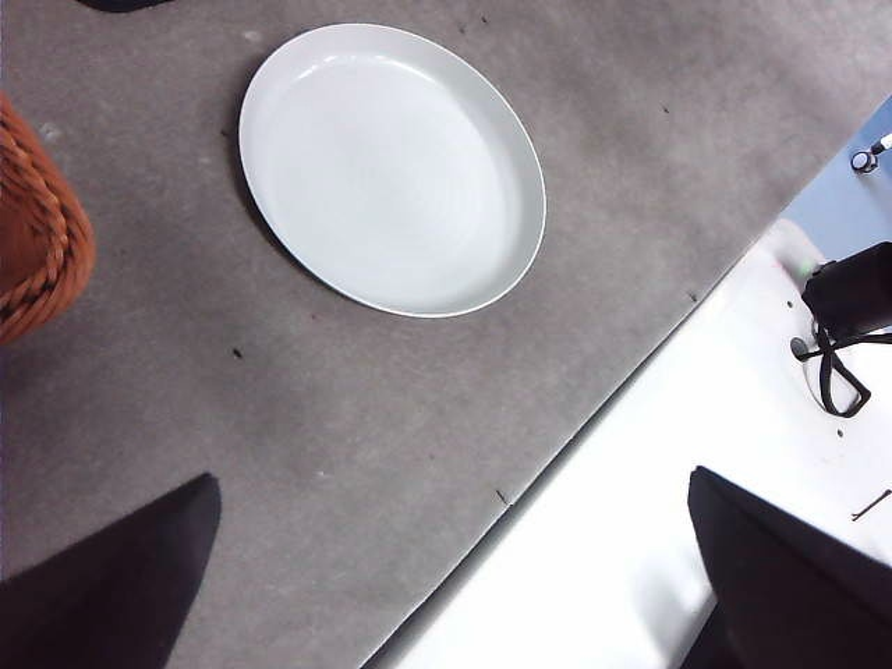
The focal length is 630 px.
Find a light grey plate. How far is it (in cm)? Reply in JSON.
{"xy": [392, 167], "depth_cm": 37.8}
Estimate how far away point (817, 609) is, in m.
0.084
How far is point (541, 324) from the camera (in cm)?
39.6
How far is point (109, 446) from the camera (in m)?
0.275
